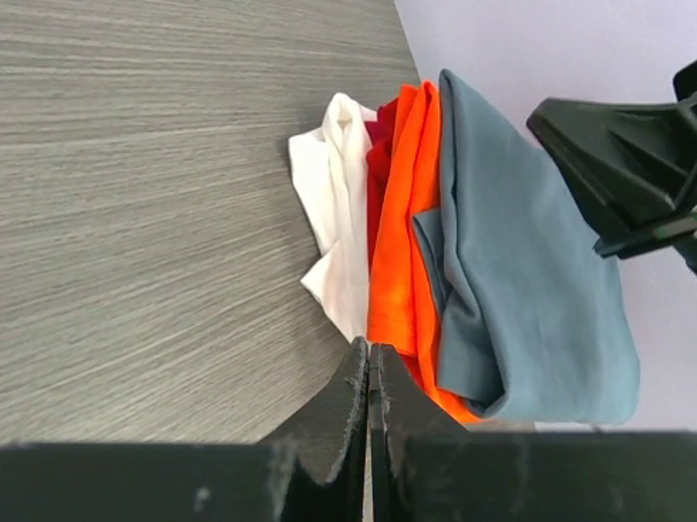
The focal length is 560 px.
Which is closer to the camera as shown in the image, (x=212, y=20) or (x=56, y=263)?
(x=56, y=263)

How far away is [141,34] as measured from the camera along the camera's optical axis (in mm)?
298

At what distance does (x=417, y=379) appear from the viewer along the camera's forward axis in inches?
11.85

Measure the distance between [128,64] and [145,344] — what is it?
140 mm

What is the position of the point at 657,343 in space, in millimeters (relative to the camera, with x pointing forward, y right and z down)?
(507, 294, 78)

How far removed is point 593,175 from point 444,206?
8.2cm

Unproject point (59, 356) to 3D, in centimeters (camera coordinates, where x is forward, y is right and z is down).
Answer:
(22.8, -11.5, 3.8)

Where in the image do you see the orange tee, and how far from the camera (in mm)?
(398, 241), 314 mm

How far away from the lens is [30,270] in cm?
22.8

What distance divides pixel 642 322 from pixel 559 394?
23.5cm

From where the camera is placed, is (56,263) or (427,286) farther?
(427,286)

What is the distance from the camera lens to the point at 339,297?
1.139 feet

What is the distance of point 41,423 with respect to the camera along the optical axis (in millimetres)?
216

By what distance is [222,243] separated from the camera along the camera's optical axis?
11.94 inches

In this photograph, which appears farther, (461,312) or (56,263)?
(461,312)

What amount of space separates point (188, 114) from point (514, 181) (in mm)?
208

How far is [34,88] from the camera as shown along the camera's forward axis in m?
0.249

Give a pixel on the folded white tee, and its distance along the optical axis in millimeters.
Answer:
(334, 191), 355 millimeters

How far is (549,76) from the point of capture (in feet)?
1.685
